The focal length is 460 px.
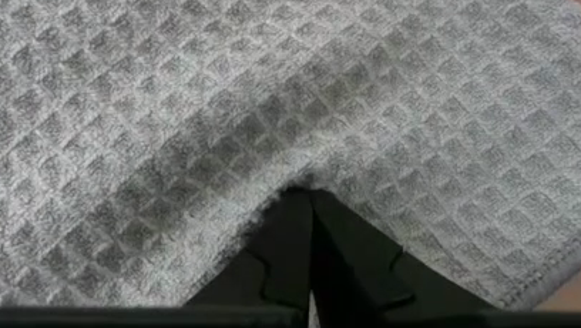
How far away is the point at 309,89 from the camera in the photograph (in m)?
0.111

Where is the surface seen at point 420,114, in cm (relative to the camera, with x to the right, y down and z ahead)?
(3.3, -1.3, 11.8)

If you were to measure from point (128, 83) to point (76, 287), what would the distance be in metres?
0.048

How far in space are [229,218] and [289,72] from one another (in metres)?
0.037

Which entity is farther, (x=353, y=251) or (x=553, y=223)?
(x=553, y=223)

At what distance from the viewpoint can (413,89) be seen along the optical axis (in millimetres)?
118

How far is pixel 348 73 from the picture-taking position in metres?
0.114

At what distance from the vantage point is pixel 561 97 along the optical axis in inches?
4.82

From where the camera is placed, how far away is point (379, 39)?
11.7cm

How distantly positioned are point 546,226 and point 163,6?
110 mm

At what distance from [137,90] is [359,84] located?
5.4 cm

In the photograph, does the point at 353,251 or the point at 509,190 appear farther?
the point at 509,190

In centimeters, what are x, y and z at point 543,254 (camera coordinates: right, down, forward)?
(6.3, 2.3, 11.9)

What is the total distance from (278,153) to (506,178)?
0.195 ft

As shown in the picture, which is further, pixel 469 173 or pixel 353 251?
pixel 469 173

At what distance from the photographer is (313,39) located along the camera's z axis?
11.2cm

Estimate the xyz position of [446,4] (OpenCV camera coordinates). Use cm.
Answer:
(4.1, -4.2, 12.1)

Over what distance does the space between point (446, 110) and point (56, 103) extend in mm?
95

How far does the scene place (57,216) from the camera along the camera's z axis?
0.100 m

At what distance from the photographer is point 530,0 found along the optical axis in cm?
12.1

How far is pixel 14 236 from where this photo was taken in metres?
0.099
